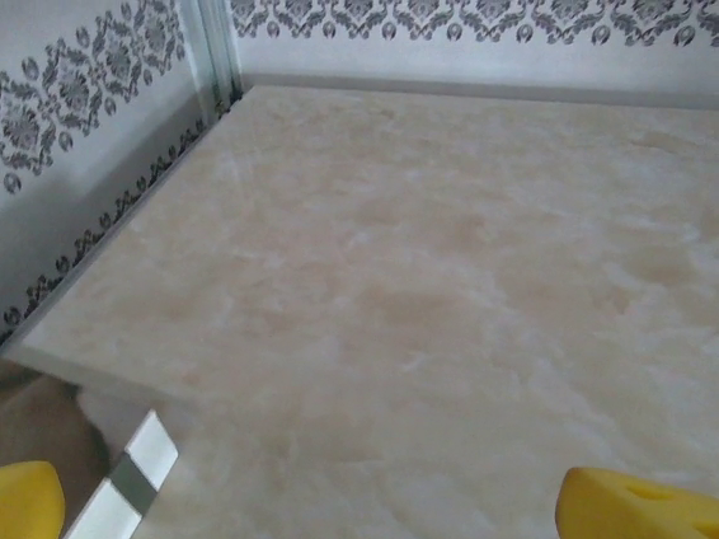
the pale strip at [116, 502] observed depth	0.20 m
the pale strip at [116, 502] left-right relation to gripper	left
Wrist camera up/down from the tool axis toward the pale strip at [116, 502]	down
